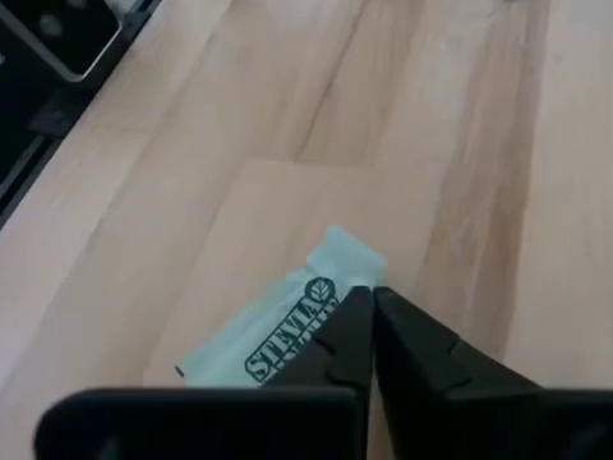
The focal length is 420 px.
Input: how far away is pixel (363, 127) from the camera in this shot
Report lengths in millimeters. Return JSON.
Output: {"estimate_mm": 142}
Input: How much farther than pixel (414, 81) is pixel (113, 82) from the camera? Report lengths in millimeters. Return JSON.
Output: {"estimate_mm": 50}
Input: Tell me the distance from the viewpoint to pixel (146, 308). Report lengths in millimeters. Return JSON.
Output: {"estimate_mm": 132}
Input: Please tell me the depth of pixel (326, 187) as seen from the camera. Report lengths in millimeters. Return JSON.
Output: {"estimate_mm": 135}
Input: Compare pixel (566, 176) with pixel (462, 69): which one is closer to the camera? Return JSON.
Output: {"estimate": "pixel (566, 176)"}
